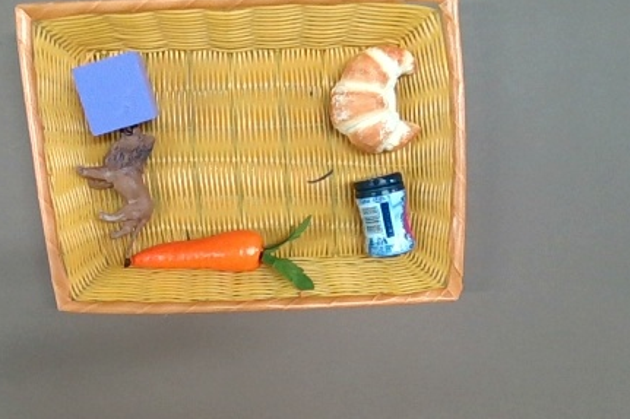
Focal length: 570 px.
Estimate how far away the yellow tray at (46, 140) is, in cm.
52.1
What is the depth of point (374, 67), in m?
0.518
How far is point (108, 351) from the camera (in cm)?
60.7
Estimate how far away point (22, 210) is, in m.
0.584
